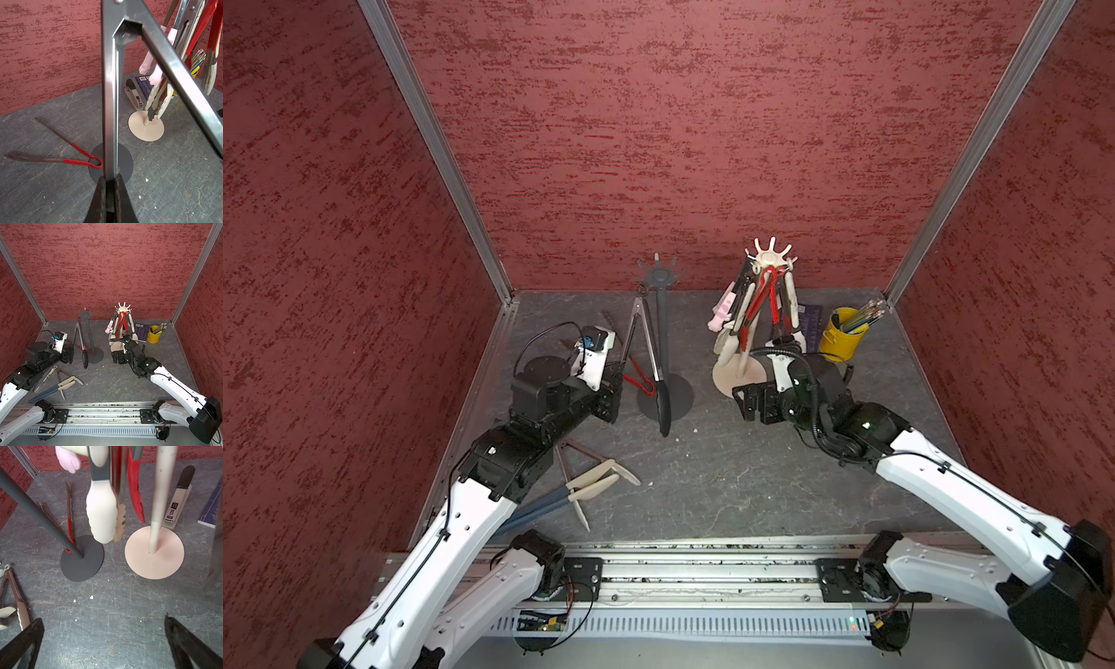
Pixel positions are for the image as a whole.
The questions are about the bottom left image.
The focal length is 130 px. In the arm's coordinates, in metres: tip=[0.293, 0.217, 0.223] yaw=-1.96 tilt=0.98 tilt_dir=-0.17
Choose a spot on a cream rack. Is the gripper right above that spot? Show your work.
Cream rack: pixel (157, 504)
Going straight down, the gripper lands at: (133, 625)
Error right in the picture: about 0.066 m
Error up in the picture: about 0.140 m
Picture right, in the arm's axes = (cos(yaw), sin(yaw)) = (cos(-1.96), sin(-1.96)) = (-0.379, -0.925)
Picture up, in the arm's axes = (-sin(yaw), cos(yaw)) = (0.925, -0.379)
Move = error right * picture right + error up * picture up = 0.066 * (-0.379, -0.925) + 0.140 * (0.925, -0.379) = (0.104, -0.114) m
Target = tip + move = (0.293, 0.217) + (0.104, -0.114) = (0.397, 0.103) m
Length of the move = sqrt(0.104^2 + (-0.114)^2) = 0.154 m
Lined up (within 0.02 m)? 0.154 >= 0.02, so no
